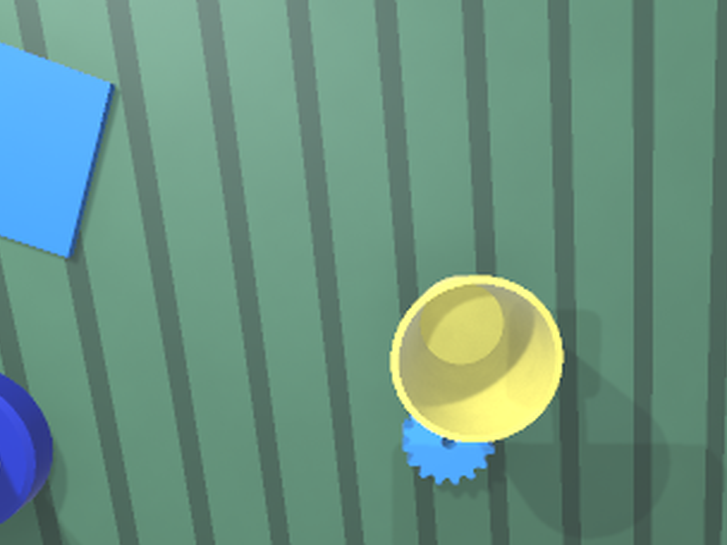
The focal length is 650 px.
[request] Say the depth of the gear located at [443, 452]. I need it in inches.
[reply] roughly 13.2 in
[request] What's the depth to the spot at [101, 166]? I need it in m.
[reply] roughly 0.343 m
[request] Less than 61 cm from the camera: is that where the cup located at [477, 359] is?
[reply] yes
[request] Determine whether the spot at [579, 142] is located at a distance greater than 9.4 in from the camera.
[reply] yes
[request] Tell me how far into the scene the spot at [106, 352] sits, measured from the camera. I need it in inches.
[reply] roughly 14.0 in
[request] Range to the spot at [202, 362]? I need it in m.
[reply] roughly 0.352 m
